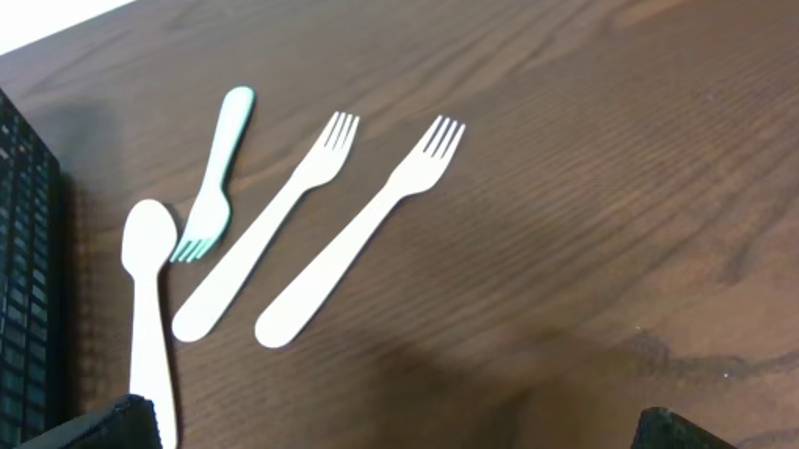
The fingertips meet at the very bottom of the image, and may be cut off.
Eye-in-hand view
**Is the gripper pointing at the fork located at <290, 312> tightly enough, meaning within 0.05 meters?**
no

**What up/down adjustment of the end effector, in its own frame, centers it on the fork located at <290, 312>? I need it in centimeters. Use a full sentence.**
The TCP, moving up or down in the gripper's own frame to center on the fork located at <290, 312>, needs to go 5.9 centimeters down.

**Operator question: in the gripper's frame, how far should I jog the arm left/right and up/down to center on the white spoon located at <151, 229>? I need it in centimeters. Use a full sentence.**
The alignment correction needed for the white spoon located at <151, 229> in the end effector's frame is 14.6 centimeters left and 4.0 centimeters down.

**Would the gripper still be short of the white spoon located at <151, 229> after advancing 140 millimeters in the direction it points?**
yes

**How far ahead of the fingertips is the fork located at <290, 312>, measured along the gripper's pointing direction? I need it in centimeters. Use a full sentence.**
Along the tool axis, the fork located at <290, 312> sits beyond the tool tip by 14.6 centimeters.

